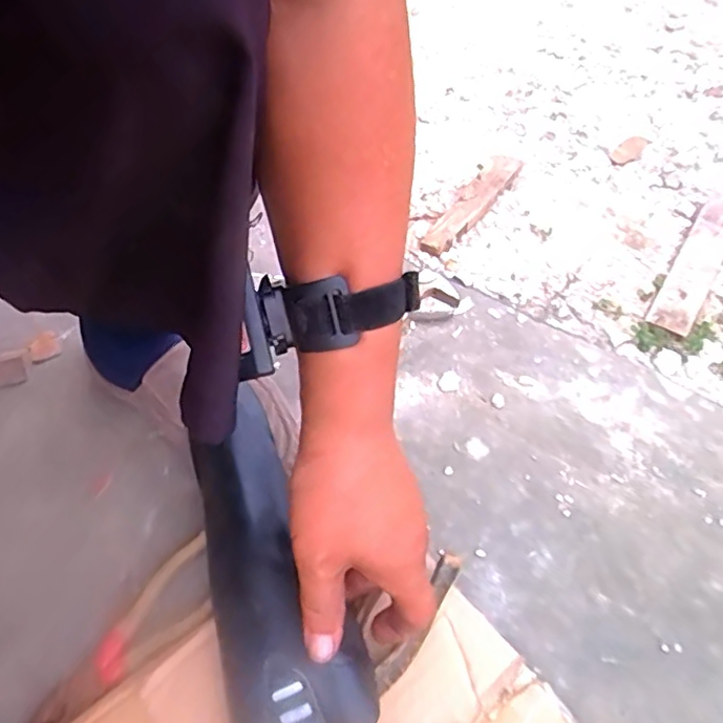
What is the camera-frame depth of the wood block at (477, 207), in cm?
74.5
